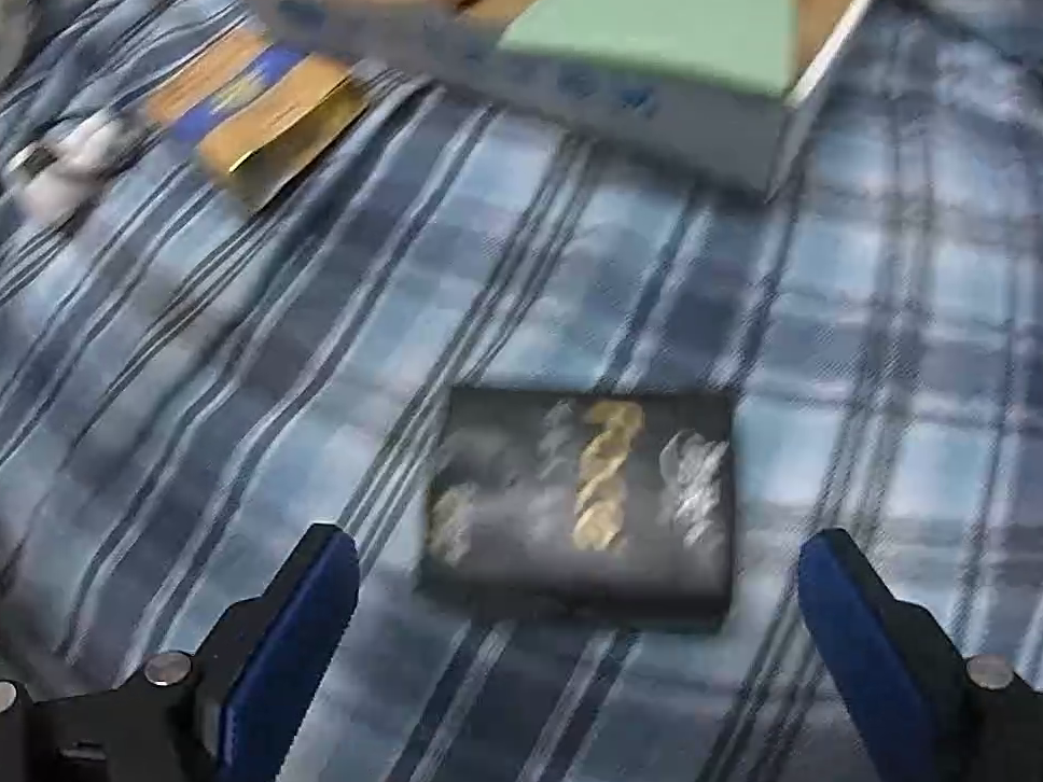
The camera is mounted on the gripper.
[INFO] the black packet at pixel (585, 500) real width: 0.044 m.
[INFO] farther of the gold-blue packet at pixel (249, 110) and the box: The gold-blue packet.
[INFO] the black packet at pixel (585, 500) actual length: 0.063 m.
